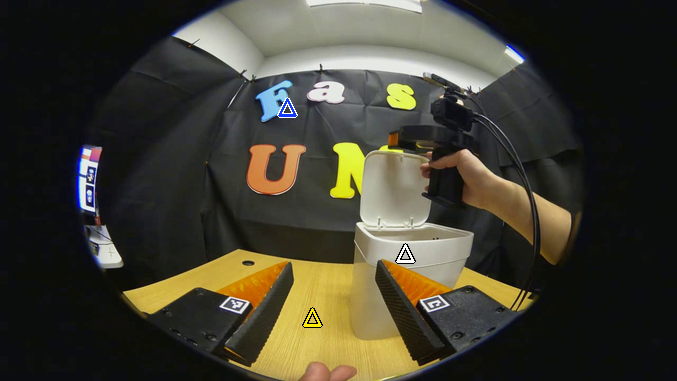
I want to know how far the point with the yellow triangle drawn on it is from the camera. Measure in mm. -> 284 mm
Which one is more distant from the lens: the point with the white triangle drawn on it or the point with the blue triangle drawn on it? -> the point with the blue triangle drawn on it
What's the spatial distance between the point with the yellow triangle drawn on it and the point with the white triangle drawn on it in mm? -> 298 mm
